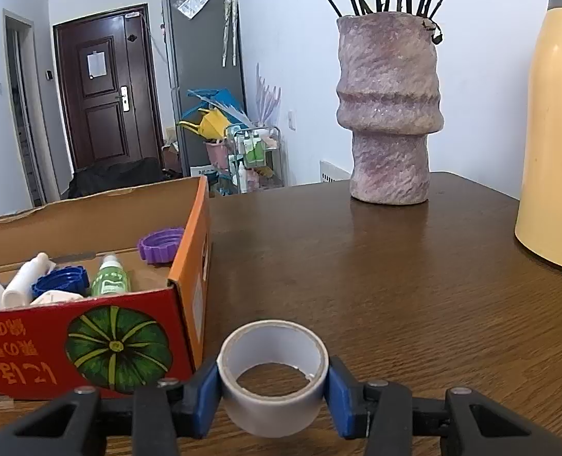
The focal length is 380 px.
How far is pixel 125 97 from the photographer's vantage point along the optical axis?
4.13m

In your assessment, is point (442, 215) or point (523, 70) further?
point (523, 70)

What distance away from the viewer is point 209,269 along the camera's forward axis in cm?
34.5

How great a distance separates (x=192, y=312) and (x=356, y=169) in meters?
0.35

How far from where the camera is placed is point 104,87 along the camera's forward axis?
4.02 m

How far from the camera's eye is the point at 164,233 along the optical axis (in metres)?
0.38

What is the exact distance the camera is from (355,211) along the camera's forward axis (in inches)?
18.31

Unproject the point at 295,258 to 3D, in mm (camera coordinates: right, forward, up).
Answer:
(13, 353, -28)

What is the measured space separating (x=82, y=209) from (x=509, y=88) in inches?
26.02

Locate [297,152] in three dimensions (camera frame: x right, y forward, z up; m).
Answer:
(0.077, 1.810, 0.362)

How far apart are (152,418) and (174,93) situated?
118.66 inches

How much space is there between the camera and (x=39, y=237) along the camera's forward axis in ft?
1.23

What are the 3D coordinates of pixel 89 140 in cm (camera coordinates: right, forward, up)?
(-229.3, 416.7, 111.9)

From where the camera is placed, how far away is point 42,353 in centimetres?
17.2

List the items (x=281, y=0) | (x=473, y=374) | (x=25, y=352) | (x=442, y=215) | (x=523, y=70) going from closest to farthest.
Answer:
(x=25, y=352), (x=473, y=374), (x=442, y=215), (x=523, y=70), (x=281, y=0)

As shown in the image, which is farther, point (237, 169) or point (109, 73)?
point (109, 73)

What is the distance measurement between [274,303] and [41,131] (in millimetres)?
4077

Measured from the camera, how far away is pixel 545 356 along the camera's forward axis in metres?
0.20

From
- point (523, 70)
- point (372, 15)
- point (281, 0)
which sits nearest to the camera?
point (372, 15)

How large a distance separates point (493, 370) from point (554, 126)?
235 mm

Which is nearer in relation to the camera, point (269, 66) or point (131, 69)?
point (269, 66)

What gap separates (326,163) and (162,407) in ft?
4.65

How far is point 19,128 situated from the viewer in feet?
9.48
